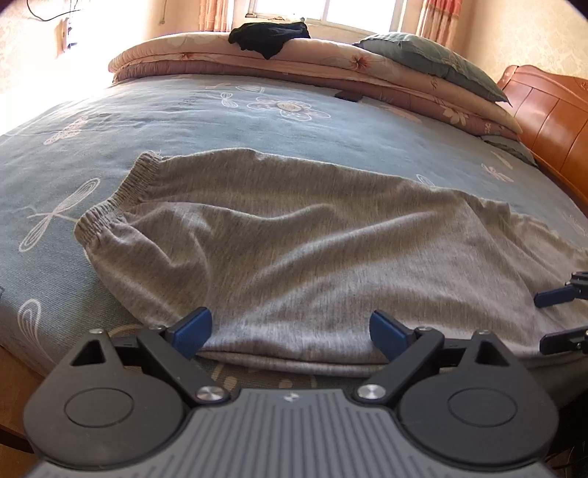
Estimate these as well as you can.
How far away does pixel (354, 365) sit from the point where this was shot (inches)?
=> It's 5.4 in away.
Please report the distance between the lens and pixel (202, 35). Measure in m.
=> 0.755 m from the camera.
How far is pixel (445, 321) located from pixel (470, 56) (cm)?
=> I'd say 278.2 cm.
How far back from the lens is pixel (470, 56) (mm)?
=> Pixel (470, 56) sits about 1621 mm away.
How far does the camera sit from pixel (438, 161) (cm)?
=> The camera is 45.6 cm from pixel (438, 161).
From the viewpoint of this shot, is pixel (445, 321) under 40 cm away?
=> Yes
